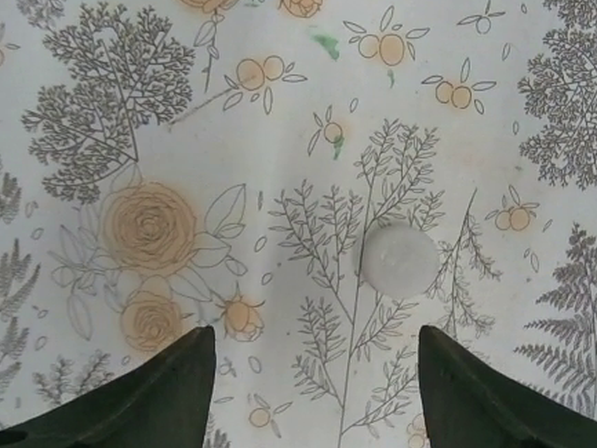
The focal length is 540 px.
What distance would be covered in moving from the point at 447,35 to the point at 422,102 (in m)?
0.03

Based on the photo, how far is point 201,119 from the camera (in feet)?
0.76

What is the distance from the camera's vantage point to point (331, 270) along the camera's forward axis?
0.789 feet

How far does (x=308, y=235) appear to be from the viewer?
0.783ft

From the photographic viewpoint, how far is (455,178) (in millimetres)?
241

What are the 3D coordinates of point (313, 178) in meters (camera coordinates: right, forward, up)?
(0.007, 0.237, 0.019)

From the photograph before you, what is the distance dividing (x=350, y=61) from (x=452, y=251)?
95mm

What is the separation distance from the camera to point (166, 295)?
0.777 ft

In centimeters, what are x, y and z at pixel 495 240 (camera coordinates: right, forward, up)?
(9.0, 24.4, -0.8)

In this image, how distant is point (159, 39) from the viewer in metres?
0.23

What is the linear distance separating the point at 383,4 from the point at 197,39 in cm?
7.9

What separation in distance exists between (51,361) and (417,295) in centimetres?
16.5

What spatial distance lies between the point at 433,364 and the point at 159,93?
0.16 metres

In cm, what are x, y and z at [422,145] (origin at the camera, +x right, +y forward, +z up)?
(5.5, 23.9, 3.4)

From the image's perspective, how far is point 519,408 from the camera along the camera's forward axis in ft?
0.28

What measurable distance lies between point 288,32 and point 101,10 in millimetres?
76

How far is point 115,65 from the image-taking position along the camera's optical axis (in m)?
0.23

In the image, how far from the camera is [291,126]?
23.5 cm
